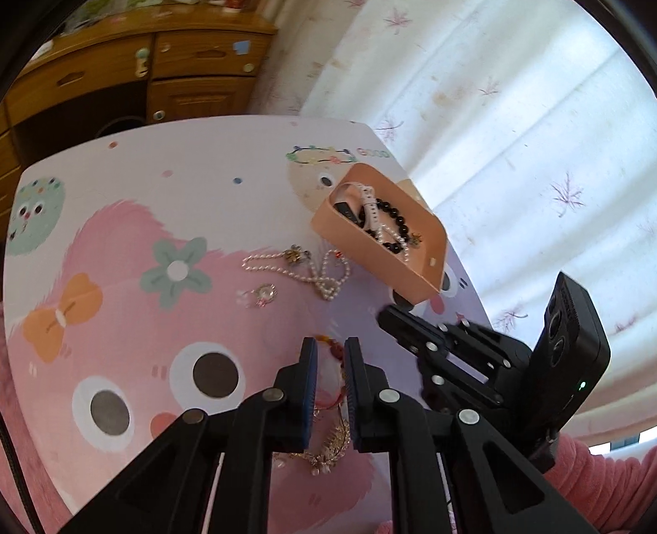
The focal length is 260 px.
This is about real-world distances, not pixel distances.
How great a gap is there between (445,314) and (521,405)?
0.253 metres

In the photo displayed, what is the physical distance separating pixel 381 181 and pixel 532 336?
37.4 cm

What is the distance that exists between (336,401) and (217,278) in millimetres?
169

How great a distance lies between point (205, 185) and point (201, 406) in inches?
9.30

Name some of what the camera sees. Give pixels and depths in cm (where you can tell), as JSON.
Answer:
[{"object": "pearl necklace", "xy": [287, 267]}, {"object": "cartoon-print table mat", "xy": [118, 248], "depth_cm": 19.6}, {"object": "peach tray", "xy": [413, 269]}, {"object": "pale curtain", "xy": [519, 121], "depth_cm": 30.1}, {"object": "red bead bracelet", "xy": [333, 351]}, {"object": "pink sleeve", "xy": [603, 496]}]

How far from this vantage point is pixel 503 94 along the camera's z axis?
303 millimetres

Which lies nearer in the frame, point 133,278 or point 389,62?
point 133,278

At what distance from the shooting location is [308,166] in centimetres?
36.1

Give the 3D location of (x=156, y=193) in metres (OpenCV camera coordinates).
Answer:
(-0.193, -0.086, 0.238)

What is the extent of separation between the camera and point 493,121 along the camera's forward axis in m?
0.343

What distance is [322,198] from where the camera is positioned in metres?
0.343

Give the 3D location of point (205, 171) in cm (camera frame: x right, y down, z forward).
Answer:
(-15.1, -12.0, 27.9)

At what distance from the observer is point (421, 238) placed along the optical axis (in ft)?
1.246

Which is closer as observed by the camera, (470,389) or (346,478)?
(470,389)

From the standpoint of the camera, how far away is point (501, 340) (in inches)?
6.91

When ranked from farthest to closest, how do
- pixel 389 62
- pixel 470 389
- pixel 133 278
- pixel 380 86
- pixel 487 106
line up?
pixel 380 86 → pixel 389 62 → pixel 487 106 → pixel 133 278 → pixel 470 389

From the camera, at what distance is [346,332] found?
0.895ft

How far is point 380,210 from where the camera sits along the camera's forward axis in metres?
0.383
